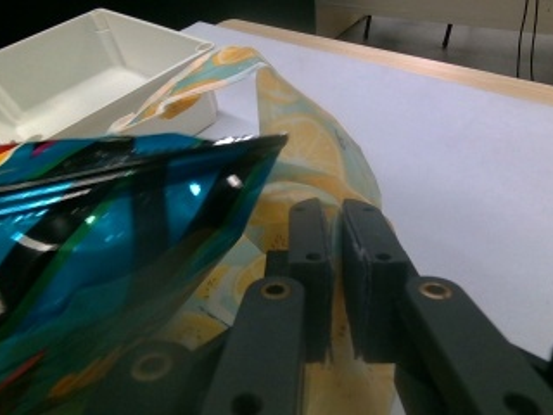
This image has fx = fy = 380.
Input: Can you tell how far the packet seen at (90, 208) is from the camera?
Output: 7.1 centimeters.
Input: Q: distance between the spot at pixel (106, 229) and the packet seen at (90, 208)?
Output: 0.5 centimeters.
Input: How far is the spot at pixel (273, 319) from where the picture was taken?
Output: 6.1 centimeters.
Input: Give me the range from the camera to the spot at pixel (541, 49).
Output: 133.0 centimeters.
